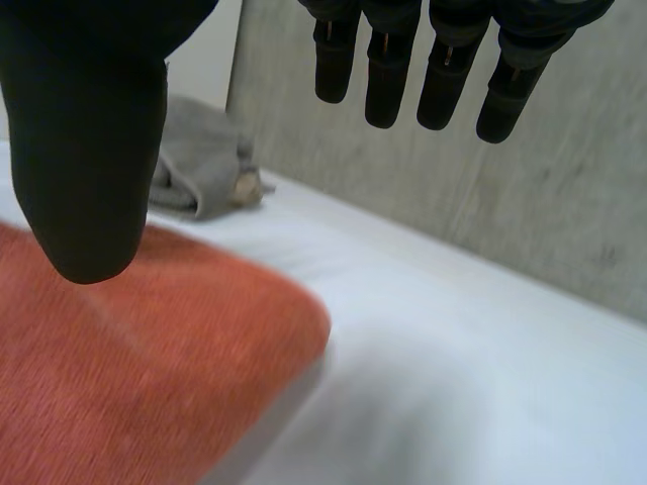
### is the point at (351, 451) nearer to camera compared to the point at (350, 213)
Answer yes or no.
Yes

### Is the point at (447, 344) or the point at (497, 206) the nearer one?
The point at (447, 344)

### What is the distance between the camera and the point at (351, 347)? In cm, please. No need to be exact. Say it as you would aloud.
Thirty-two centimetres

